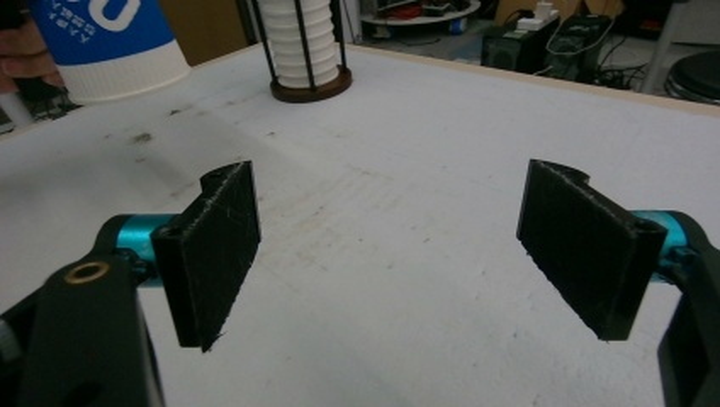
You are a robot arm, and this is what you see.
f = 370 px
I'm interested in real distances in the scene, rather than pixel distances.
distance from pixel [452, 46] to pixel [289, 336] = 268 centimetres
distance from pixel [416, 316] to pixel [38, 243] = 30 centimetres
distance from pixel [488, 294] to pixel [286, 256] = 13 centimetres
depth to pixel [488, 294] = 21 centimetres
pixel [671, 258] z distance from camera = 8 centimetres
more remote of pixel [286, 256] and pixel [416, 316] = pixel [286, 256]
